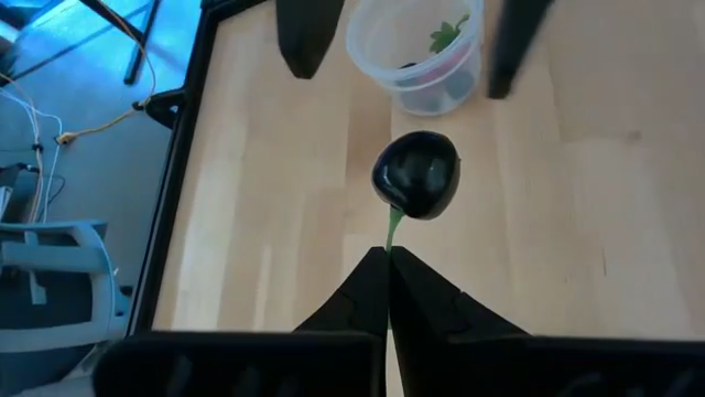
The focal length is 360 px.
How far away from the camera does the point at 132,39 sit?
2.65 metres

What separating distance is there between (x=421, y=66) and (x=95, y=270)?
51.61 inches

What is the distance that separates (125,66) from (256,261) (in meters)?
2.93

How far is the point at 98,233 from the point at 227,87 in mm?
1135

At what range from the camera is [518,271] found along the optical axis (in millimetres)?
256

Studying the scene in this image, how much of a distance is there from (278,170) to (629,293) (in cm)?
32.4

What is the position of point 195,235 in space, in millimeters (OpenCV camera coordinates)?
(-188, 39, 418)

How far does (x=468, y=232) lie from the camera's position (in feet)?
0.92

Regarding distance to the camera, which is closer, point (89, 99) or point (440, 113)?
point (440, 113)

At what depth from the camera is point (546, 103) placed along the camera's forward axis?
287 mm

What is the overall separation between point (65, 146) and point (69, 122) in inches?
8.38

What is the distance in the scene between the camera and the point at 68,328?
1.01 m

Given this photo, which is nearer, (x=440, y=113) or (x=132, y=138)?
(x=440, y=113)

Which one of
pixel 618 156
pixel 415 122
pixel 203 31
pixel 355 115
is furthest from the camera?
pixel 203 31

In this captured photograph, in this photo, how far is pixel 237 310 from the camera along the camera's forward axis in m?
0.35

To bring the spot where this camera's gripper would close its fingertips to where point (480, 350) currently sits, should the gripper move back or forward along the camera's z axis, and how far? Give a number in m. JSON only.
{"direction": "back", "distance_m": 0.065}

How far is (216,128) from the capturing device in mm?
469

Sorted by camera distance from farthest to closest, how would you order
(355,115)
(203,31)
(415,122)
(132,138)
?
(132,138) → (203,31) → (355,115) → (415,122)

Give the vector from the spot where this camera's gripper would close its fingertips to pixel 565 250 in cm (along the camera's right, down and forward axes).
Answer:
(13.6, 1.5, 13.7)

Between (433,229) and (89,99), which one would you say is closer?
(433,229)

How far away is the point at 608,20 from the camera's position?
288mm

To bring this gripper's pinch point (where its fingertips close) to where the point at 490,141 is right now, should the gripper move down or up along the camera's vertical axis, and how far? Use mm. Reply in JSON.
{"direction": "up", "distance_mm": 70}

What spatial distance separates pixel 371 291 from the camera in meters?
0.07

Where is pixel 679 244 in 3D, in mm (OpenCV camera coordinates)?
(203, 26, 221)

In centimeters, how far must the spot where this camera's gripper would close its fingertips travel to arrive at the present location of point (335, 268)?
21.9

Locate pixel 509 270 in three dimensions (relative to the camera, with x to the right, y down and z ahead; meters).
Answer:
(0.112, 0.050, 0.259)

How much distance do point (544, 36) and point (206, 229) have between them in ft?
1.30
